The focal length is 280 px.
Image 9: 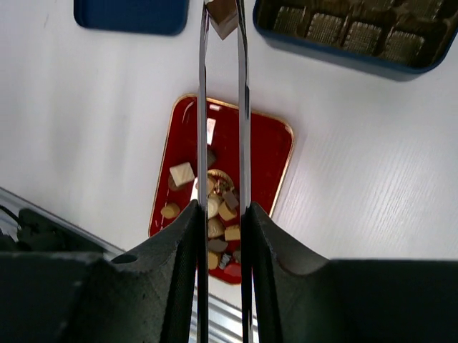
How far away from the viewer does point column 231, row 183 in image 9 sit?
38.0 centimetres
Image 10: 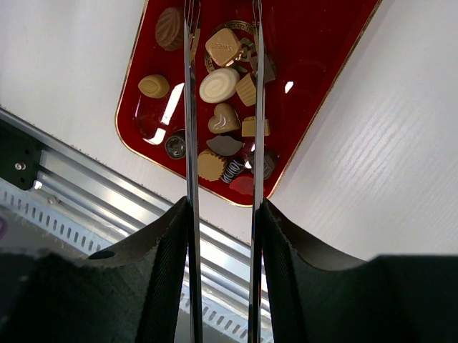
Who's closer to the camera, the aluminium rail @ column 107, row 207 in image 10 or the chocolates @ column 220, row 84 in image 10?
The chocolates
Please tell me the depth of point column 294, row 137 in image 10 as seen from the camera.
24.3 centimetres
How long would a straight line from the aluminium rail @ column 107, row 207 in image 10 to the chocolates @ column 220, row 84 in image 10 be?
20.2 centimetres
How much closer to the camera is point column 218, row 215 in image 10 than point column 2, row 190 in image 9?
24.5 centimetres
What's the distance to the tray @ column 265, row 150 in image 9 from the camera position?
35.9 centimetres
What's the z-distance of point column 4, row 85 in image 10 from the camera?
31.0 centimetres
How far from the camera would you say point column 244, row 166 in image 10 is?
26.3 centimetres
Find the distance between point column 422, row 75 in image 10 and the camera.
21.4 centimetres
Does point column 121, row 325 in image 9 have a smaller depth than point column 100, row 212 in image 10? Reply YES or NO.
YES
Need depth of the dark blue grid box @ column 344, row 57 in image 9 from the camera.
26.6 centimetres
